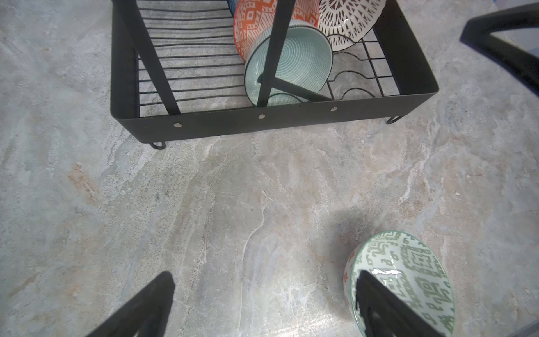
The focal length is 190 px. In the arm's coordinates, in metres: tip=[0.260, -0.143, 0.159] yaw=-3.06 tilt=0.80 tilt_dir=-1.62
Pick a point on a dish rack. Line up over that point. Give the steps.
Dish rack: at (195, 80)
Spot straight below the gripper: (247, 257)
Offset right in the image ≈ -0.086 m
Offset up in the image ≈ 0.239 m
Image right, in the arm's axes = (cos(yaw), sin(yaw)) = (cos(-3.06), sin(-3.06)) = (-0.997, -0.082)
Image up, in the arm's axes = (-sin(yaw), cos(yaw)) = (0.082, -0.997)
Move = offset right * image right + offset up * image up = -0.086 * (-0.997, -0.082) + 0.239 * (0.082, -0.997) = (0.105, -0.231) m
Goal = tip + move = (0.260, -0.143) + (0.105, -0.231) = (0.365, -0.374) m
Distance to move = sqrt(0.105^2 + (-0.231)^2) = 0.254 m
Already lined up (within 0.02 m)? 0.254 >= 0.02, so no
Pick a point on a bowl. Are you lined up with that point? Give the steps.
Bowl: at (394, 255)
Spot straight below the gripper: (247, 257)
Offset right in the image ≈ 0.187 m
Offset up in the image ≈ 0.000 m
Image right, in the arm's axes = (cos(yaw), sin(yaw)) = (cos(-3.06), sin(-3.06)) = (-0.997, -0.082)
Image up, in the arm's axes = (-sin(yaw), cos(yaw)) = (0.082, -0.997)
Move = offset right * image right + offset up * image up = 0.187 * (-0.997, -0.082) + 0.000 * (0.082, -0.997) = (-0.186, -0.015) m
Goal = tip + move = (0.260, -0.143) + (-0.186, -0.015) = (0.074, -0.158) m
Distance to move = sqrt((-0.186)^2 + (-0.015)^2) = 0.187 m
Lined up (within 0.02 m)? 0.187 >= 0.02, so no
